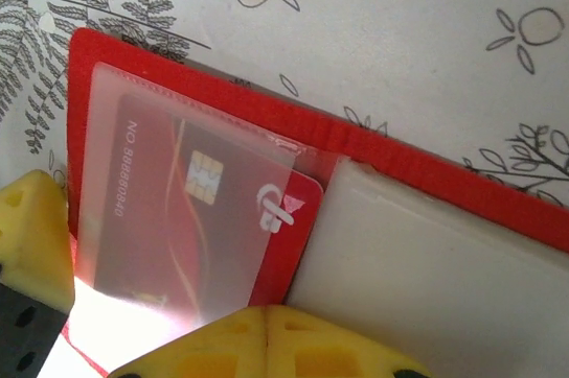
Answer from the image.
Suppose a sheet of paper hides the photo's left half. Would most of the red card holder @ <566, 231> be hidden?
no
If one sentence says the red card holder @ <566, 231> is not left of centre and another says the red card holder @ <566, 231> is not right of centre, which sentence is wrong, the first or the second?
the second
